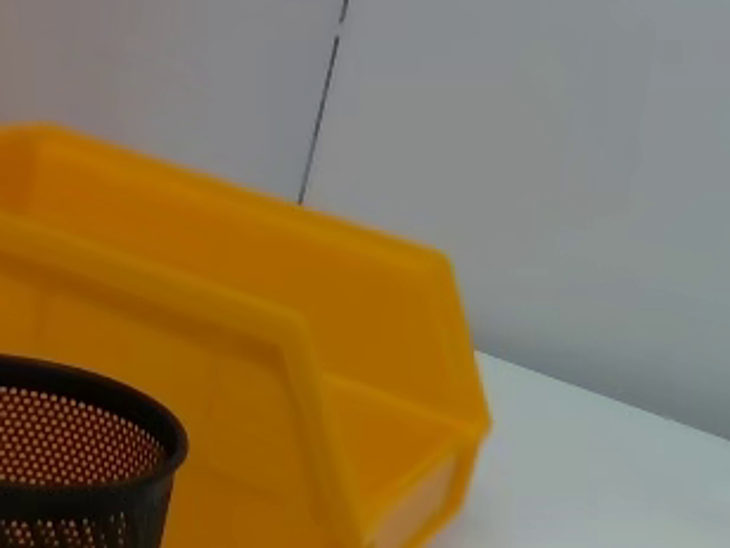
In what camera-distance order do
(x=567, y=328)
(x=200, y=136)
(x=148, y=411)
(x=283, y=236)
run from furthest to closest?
1. (x=567, y=328)
2. (x=200, y=136)
3. (x=283, y=236)
4. (x=148, y=411)

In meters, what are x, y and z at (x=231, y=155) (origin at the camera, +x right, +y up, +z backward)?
(-0.074, 0.066, -0.819)

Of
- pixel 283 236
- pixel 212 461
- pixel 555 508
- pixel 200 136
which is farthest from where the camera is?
pixel 200 136

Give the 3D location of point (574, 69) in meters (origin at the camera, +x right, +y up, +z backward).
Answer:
(0.124, 0.121, -0.850)

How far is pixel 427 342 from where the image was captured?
55.3cm

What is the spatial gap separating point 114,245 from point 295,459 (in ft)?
0.60

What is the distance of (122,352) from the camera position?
45.9 centimetres

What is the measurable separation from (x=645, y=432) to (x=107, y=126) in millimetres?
329

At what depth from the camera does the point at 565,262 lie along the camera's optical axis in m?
0.87

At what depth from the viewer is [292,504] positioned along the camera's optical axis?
0.45m

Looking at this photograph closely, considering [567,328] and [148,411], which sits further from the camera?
[567,328]

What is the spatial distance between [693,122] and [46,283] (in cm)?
48.0

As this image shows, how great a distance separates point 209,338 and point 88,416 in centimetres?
5.9

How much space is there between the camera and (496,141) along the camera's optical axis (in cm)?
87.3

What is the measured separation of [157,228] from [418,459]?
0.460ft

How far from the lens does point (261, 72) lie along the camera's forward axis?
32.26 inches

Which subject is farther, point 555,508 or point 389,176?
point 389,176

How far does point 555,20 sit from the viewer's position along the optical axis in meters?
0.85

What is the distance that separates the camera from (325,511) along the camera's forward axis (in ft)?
1.44

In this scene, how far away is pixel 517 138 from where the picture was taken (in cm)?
86.9

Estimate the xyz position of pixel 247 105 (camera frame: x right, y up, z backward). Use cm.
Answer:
(-6.5, 9.4, -81.7)

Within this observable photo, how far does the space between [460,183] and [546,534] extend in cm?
31.3

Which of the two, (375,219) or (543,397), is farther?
(375,219)
